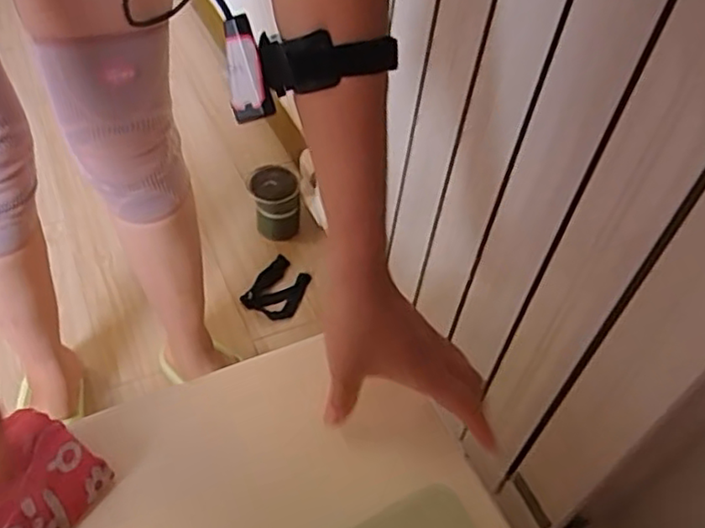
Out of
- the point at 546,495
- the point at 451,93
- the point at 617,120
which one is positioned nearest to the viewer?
the point at 617,120

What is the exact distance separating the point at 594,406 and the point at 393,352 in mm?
209

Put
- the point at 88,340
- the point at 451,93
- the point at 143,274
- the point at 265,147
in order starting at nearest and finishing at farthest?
the point at 451,93, the point at 143,274, the point at 88,340, the point at 265,147

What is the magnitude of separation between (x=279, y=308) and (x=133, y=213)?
416 mm

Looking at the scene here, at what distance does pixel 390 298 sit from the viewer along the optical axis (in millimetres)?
472

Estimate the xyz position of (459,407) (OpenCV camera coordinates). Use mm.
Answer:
(72, 100, 472)

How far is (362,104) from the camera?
0.419 meters

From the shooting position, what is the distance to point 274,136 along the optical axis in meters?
1.350

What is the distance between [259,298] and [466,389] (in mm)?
654

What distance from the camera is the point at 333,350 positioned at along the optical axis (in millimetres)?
469

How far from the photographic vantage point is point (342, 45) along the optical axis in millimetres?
400

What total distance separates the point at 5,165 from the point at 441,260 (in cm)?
50.6

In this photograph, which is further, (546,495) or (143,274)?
(143,274)

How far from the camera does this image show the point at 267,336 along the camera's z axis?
105.0 centimetres

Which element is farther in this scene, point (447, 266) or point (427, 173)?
point (447, 266)

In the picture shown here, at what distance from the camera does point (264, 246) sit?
1163mm

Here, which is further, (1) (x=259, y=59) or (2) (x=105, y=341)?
(2) (x=105, y=341)

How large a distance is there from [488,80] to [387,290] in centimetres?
22.3

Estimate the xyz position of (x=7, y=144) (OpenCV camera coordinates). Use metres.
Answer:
(-0.338, -0.117, 0.596)

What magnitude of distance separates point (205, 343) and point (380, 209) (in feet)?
1.848

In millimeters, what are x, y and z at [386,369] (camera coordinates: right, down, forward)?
(21, 74, 471)

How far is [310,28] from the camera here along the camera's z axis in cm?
40.0

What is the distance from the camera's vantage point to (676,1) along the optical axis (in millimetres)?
393
